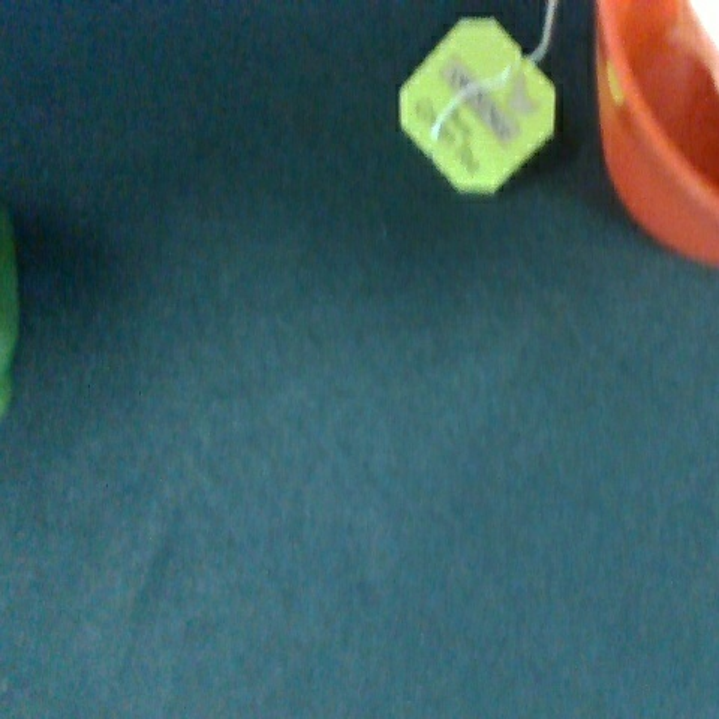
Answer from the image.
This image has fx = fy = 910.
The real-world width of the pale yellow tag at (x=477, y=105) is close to 2.9 cm.
